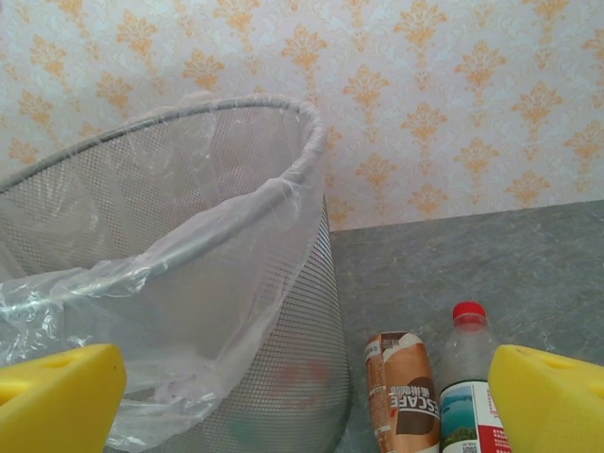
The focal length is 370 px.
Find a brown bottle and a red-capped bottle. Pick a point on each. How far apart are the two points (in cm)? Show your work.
Brown bottle: at (403, 406), depth ≈ 29.9 cm
Red-capped bottle: at (470, 424), depth ≈ 27.5 cm
Gap in the image plane ≈ 4.4 cm
Depth gap = 29.9 - 27.5 = 2.4 cm
Straight-line distance = √(gap in the image plane² + depth gap²) = √(4.4² + 2.4²) = 5.0 cm
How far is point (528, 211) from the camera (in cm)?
54.8
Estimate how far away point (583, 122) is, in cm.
47.9
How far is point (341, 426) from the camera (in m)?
0.341
